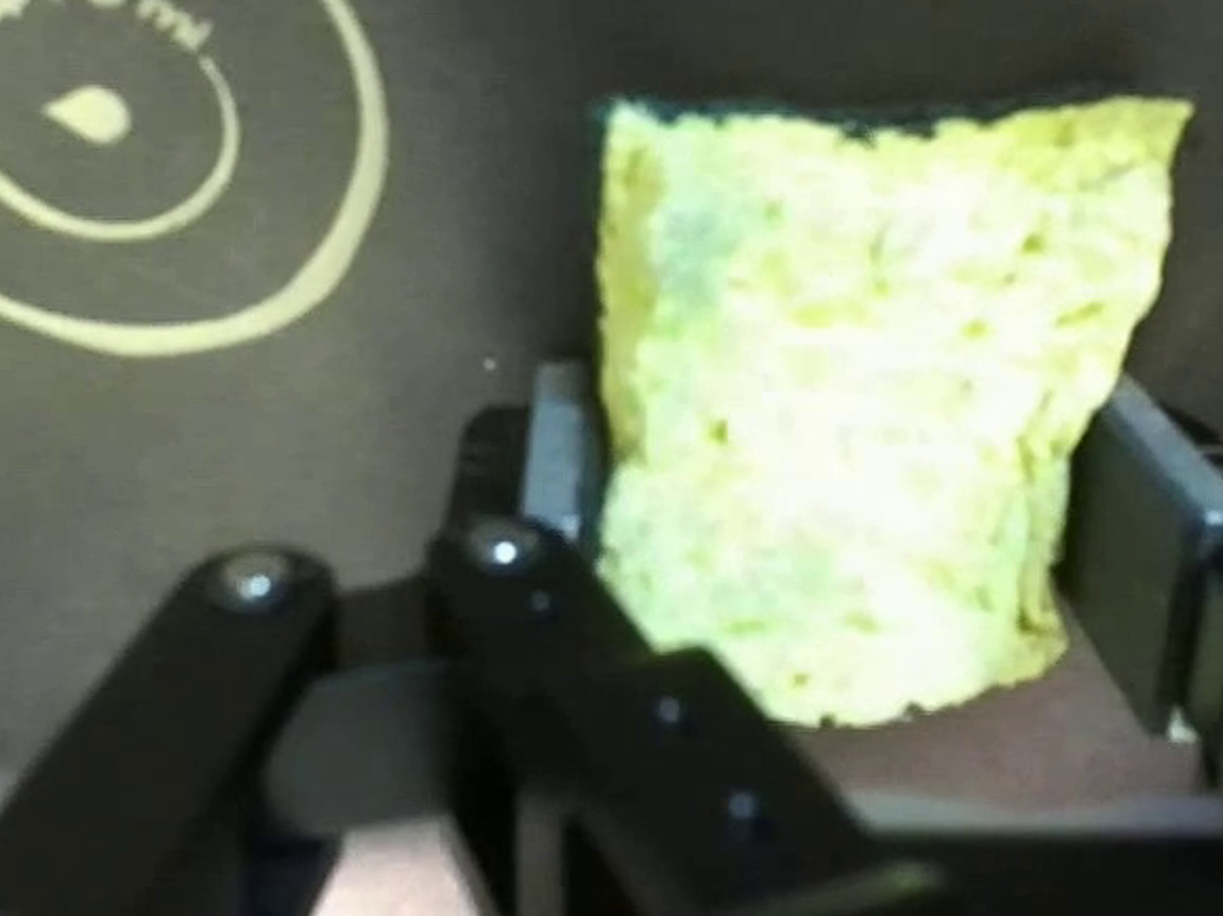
What would you say the width of the light green-yellow sponge is (centimeters)? Answer: 4.7
